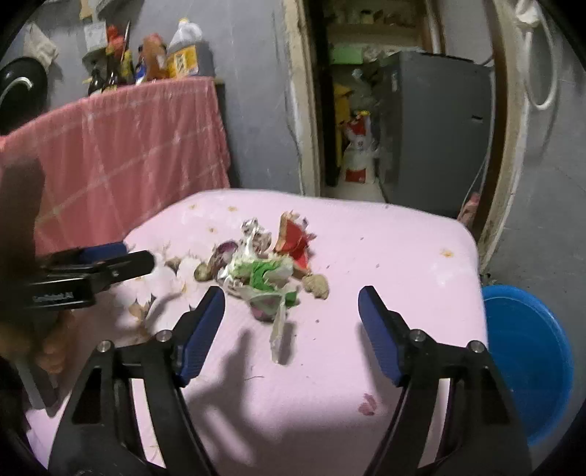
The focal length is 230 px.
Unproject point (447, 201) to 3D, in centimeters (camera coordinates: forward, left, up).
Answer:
(91.1, -78.9, 15.6)

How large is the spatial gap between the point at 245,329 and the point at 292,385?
5.4cm

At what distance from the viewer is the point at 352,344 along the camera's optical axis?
127 millimetres

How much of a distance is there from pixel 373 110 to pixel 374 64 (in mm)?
332

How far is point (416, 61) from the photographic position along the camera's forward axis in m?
0.59

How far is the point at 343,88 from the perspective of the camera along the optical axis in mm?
1227

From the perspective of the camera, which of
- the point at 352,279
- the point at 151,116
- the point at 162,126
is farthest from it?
the point at 162,126

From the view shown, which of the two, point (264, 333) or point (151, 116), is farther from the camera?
point (151, 116)

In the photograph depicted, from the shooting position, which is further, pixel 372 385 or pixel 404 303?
pixel 404 303

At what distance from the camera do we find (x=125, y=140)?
11.41 inches

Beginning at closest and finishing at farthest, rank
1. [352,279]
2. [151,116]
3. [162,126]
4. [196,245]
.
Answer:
[352,279] → [196,245] → [151,116] → [162,126]

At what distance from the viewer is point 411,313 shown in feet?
0.44

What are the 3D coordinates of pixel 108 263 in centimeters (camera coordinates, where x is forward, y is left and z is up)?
(11.9, 12.7, -2.1)

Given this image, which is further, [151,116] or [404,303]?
[151,116]

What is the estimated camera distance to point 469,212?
815mm

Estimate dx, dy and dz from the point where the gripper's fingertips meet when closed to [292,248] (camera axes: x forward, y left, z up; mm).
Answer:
(70, -2, 23)

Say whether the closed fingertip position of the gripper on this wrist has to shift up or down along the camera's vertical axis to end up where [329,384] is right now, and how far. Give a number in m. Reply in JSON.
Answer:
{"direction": "down", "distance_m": 0.050}

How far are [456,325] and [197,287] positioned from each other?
0.21 metres

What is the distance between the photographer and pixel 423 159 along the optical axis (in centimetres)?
83.6

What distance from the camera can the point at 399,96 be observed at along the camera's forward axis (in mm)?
740

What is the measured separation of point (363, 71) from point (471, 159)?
2.939 ft

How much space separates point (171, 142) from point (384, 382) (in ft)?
1.68

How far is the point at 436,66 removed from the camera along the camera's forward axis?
0.57 meters

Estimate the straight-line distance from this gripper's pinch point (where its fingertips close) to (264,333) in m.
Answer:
0.04

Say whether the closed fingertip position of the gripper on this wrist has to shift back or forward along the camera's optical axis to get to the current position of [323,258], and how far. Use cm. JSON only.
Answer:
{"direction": "forward", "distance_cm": 7.5}

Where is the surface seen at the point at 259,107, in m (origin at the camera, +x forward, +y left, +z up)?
(0.579, 0.087, 0.366)

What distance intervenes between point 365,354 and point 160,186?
17.63 inches
